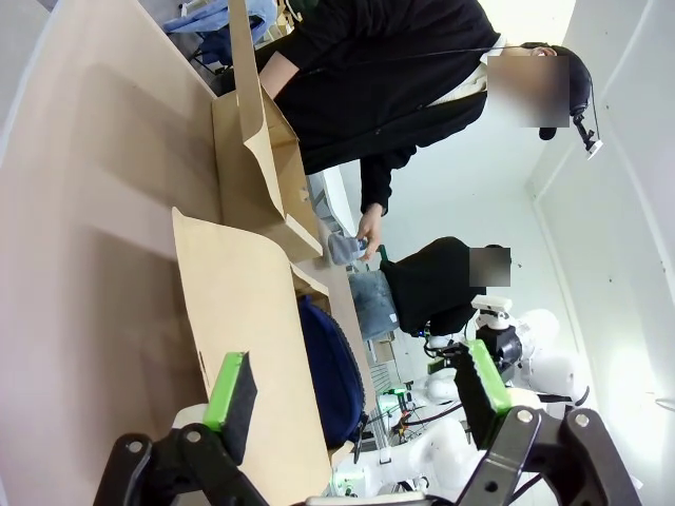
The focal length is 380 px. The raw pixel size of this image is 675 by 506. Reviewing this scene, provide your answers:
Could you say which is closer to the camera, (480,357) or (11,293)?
(480,357)

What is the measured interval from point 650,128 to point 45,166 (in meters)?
3.229

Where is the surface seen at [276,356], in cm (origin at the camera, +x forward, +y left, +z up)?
(33.1, 5.4, -8.8)

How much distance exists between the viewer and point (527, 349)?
2.188 feet

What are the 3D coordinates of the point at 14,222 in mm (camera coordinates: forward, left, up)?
(180, 205, 23)

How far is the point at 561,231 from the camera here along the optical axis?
11.756 feet

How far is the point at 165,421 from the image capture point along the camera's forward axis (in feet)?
0.901

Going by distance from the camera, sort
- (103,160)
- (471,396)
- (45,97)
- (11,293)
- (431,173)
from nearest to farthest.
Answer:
1. (471,396)
2. (11,293)
3. (45,97)
4. (103,160)
5. (431,173)

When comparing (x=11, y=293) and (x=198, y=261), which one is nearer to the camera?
(x=11, y=293)

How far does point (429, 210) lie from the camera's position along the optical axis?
4053 millimetres

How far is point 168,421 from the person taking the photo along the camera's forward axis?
0.914 feet

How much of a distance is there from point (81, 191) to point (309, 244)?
1.219 ft

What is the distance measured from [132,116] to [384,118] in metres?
0.629

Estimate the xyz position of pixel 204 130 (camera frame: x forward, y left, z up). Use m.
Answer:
(0.496, 0.187, 0.180)

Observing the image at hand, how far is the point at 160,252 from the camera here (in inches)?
13.40

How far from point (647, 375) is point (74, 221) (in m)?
3.848

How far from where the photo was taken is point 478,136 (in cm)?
317.1

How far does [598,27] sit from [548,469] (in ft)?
11.258

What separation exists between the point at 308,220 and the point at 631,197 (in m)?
3.064

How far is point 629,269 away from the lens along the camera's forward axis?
2.633m

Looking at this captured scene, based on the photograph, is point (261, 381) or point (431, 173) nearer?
point (261, 381)

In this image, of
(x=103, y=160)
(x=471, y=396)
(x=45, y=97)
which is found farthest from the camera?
(x=103, y=160)

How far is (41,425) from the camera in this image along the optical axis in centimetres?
16.2
